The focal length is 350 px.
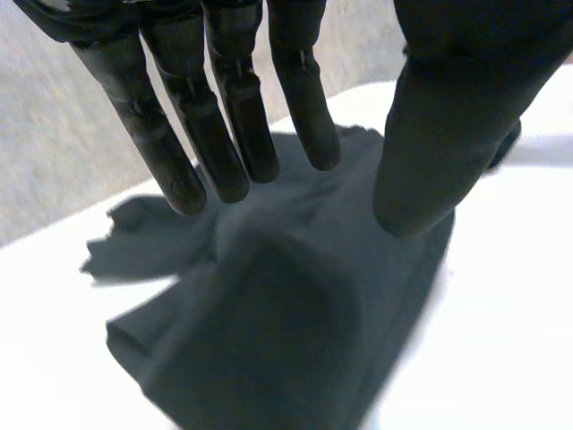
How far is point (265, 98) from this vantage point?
89.0cm

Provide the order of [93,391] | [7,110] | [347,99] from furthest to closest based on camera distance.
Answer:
1. [347,99]
2. [7,110]
3. [93,391]

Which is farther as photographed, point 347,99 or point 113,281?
point 347,99

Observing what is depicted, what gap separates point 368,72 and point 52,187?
0.896m

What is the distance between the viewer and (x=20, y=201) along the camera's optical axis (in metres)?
0.650

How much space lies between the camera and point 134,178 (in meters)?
0.756

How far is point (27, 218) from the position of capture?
26.08 inches

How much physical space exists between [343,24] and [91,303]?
0.924 meters

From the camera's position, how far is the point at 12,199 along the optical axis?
643mm

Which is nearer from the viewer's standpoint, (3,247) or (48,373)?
(48,373)

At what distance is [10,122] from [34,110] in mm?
43

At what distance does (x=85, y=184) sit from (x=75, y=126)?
0.114 meters

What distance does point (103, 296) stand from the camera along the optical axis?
19.08 inches

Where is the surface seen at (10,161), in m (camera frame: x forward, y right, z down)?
(0.629, -0.500, -0.102)

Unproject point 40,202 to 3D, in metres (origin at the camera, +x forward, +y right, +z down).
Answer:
(0.669, -0.473, -0.031)

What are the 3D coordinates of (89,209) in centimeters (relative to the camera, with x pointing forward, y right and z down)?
(70.5, -40.0, -1.8)

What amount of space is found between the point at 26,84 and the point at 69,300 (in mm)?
408

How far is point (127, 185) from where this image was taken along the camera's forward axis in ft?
2.463

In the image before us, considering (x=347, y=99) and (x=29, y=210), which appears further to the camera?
(x=347, y=99)

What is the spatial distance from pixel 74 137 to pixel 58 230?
0.182 m

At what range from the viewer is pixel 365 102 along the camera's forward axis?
901 mm

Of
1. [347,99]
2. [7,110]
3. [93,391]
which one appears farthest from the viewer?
[347,99]

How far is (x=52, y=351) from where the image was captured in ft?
1.362
